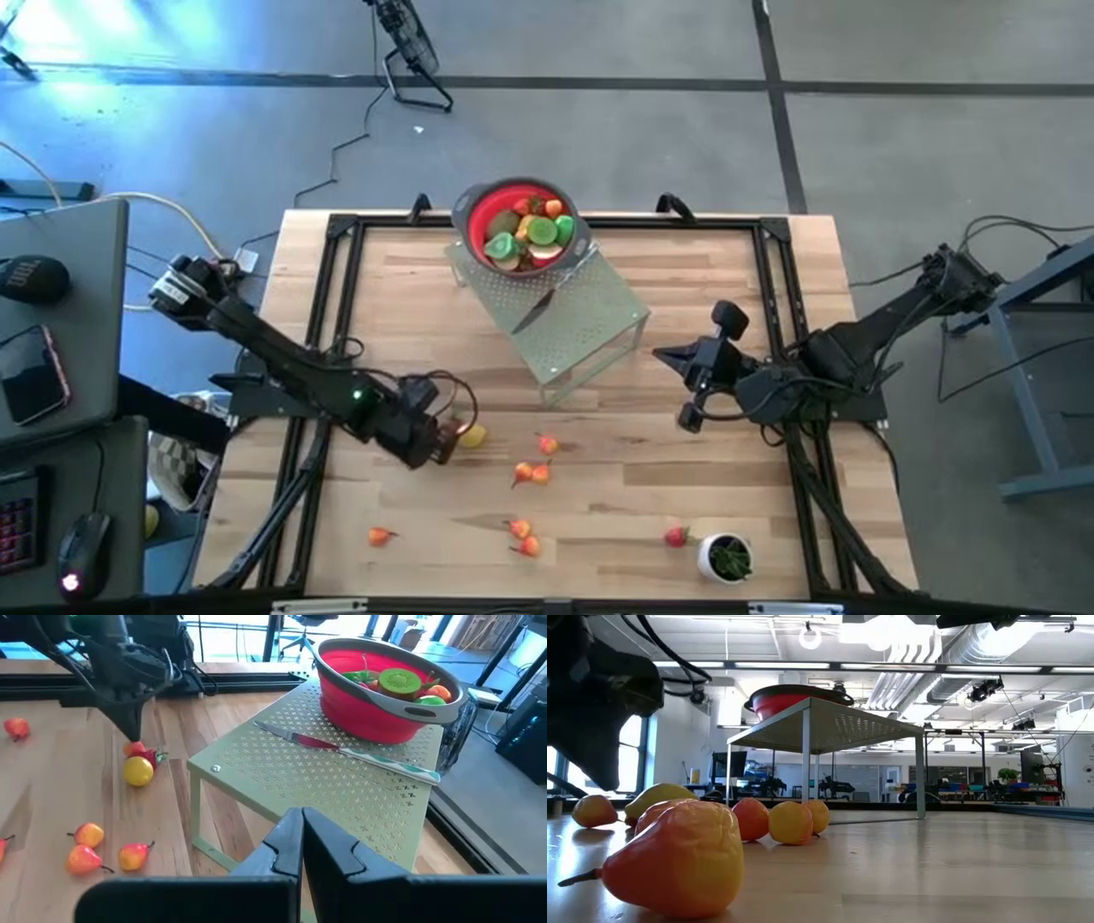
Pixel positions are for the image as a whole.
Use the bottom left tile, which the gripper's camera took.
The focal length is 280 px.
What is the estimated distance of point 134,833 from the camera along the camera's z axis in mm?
371

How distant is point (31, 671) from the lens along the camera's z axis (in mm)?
583

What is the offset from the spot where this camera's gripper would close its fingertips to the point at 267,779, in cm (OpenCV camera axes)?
(-2.2, -0.8, 17.0)

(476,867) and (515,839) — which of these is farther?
(515,839)

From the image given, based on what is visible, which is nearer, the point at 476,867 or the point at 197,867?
the point at 197,867

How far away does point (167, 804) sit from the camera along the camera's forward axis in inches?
16.39

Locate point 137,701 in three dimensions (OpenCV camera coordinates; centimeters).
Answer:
(-20.9, -9.9, 40.5)

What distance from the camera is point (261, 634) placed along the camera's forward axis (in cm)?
338.7

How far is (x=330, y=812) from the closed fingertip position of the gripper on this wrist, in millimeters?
160

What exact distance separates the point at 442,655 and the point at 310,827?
4.873 meters

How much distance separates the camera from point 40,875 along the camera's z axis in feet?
1.024

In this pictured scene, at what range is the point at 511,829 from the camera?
1.793 metres

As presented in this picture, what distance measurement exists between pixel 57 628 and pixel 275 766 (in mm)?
281

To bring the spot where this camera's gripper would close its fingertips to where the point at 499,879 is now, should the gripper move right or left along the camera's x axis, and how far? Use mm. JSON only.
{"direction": "right", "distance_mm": 17}

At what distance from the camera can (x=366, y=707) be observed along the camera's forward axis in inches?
11.82

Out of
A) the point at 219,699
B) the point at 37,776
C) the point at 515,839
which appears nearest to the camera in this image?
the point at 37,776

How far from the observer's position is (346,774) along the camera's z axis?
30.8 cm

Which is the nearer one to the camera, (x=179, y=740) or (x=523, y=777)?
(x=179, y=740)

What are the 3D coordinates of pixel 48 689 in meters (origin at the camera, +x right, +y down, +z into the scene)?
(-0.458, -0.156, 0.542)

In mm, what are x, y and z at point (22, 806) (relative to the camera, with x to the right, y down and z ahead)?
(-346, 51, 369)

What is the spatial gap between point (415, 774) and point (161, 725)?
46.4cm

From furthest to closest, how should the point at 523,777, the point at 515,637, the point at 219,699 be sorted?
the point at 515,637 → the point at 523,777 → the point at 219,699

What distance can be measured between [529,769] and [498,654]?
4.989 ft

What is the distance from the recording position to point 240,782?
0.268 metres

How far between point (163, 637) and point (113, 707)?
0.761ft

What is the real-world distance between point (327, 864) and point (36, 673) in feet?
2.481

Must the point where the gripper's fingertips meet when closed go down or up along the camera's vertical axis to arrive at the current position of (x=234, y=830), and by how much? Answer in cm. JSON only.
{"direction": "down", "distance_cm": 7.2}
